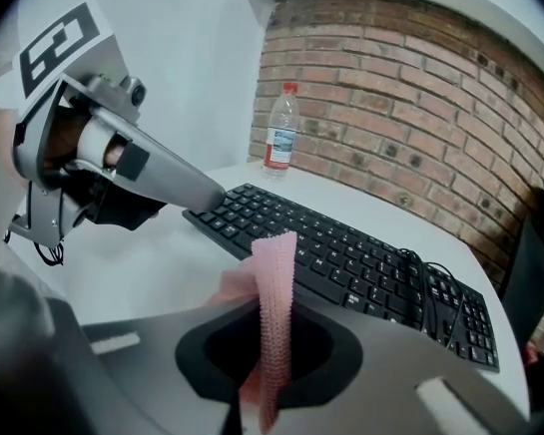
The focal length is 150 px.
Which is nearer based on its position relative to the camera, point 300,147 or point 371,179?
point 371,179

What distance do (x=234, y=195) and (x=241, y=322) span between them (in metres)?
0.18

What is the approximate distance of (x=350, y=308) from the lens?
0.10 m

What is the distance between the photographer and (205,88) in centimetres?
36.7

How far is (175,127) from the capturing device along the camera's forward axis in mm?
373

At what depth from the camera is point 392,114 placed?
0.31 m

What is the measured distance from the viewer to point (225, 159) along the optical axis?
0.56 meters

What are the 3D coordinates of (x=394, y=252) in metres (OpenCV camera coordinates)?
(0.155, 0.044, 0.156)

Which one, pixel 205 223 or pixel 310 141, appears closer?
pixel 205 223

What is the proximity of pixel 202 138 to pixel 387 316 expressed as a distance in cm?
59.9

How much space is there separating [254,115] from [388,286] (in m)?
0.66

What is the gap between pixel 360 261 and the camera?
0.457 ft

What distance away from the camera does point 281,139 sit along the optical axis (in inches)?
12.14

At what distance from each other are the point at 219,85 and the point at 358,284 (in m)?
0.62

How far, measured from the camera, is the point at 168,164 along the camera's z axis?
0.08m

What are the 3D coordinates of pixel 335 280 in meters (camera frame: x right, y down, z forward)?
(0.055, 0.055, 0.119)

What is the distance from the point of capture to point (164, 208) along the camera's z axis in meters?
0.21

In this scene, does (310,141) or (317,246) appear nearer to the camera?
(317,246)

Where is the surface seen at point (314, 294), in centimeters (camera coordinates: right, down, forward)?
(3.4, 6.2, 10.9)

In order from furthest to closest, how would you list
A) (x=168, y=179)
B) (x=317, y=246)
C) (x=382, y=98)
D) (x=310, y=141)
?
1. (x=310, y=141)
2. (x=382, y=98)
3. (x=317, y=246)
4. (x=168, y=179)

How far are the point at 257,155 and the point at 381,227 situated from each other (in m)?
0.52

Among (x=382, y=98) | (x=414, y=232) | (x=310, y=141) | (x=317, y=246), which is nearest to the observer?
(x=317, y=246)

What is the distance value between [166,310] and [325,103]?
583 millimetres
